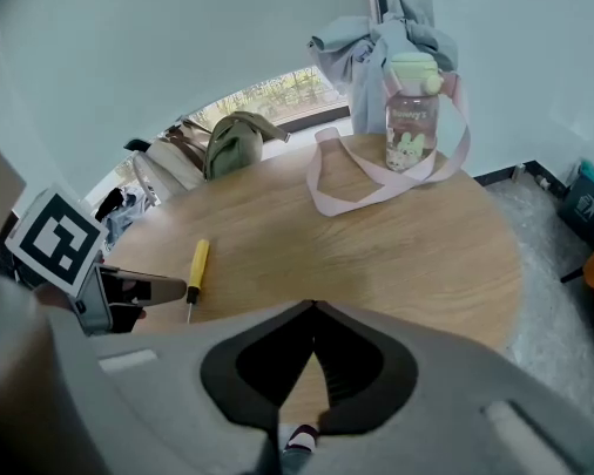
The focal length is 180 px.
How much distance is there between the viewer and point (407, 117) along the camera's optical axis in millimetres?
176

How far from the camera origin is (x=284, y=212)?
11.53 inches

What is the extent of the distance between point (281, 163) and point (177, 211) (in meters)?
0.307

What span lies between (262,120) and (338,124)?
30.2 cm

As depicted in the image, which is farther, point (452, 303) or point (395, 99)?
point (395, 99)

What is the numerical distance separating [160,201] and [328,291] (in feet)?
2.114

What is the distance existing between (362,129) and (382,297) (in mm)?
390

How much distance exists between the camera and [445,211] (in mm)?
191

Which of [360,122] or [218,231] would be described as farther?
[360,122]

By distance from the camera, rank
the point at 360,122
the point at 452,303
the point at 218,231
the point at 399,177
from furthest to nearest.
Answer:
the point at 360,122 → the point at 218,231 → the point at 399,177 → the point at 452,303

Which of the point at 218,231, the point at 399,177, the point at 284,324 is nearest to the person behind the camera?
the point at 284,324

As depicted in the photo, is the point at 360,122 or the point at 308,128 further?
the point at 308,128

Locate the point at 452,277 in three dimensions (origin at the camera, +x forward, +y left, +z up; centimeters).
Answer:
(14.8, -16.2, -4.8)

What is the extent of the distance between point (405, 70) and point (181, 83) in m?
0.715

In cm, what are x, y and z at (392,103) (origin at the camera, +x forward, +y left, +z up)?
(17.4, -12.4, 17.5)

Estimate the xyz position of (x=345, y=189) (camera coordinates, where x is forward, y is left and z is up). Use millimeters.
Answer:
(277, -80, 79)

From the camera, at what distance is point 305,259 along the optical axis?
227 mm

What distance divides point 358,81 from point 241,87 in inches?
17.06

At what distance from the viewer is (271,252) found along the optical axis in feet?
0.826

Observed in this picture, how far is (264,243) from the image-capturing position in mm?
267

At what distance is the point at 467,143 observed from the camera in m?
0.139

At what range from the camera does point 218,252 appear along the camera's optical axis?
28.8 cm

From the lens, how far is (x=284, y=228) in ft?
0.891
